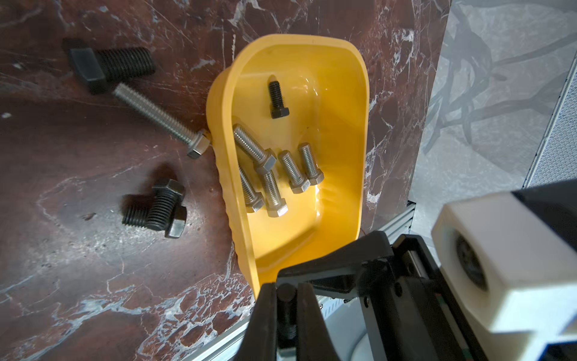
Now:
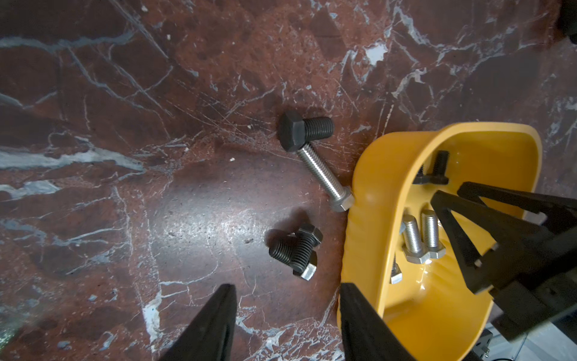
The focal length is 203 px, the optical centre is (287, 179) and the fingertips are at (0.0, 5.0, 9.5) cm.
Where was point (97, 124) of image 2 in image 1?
out of view
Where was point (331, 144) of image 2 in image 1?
[168, 84]
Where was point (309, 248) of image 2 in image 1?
[169, 204]
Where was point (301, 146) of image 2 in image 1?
[112, 87]
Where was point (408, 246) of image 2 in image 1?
[291, 179]
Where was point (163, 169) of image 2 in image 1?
out of view
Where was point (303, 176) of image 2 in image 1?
[142, 127]
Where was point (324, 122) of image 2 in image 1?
[135, 53]
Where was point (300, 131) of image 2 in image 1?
[89, 62]
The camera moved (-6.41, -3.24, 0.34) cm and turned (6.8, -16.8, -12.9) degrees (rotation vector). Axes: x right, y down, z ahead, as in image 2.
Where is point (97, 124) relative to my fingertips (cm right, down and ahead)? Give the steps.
Same point in image 1: out of view, so can't triangulate
Depth by eye ≈ 11.8 cm
Right of the camera ≈ -11.1 cm
Down from the camera ≈ -3.0 cm
From the fingertips = (right, down, depth) − fingertips = (-11.1, -3.0, 11.8) − (0.0, 5.0, 9.5) = (-11.1, -8.0, 2.3) cm
Would the fingertips close on that exact spot? no
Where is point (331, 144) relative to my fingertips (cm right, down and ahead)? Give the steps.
Same point in image 1: (168, 84)
Lens distortion: small
With the camera's turn undone = (168, 84) rotated by (-6.8, 16.8, 12.9) degrees = (259, 105)
Parallax in x = 259 − 331 = -72 px
Pixels from centre = 259 − 287 = -28 px
Depth = (focal length × move right − pixels from centre × move ahead) ÷ parallax = (203 × (-6.41) − (-28) × 0.34) ÷ (-72) = (-1301.23 − (-9.52)) ÷ (-72) = -1291.71 ÷ (-72) = 17.9 cm
Right of the camera ≈ 3.9 cm
Down from the camera ≈ -2.9 cm
From the fingertips = (right, down, depth) − fingertips = (3.9, -2.9, 17.9) − (0.0, 5.0, 9.5) = (3.9, -7.9, 8.4) cm
Would the fingertips close on that exact spot? no
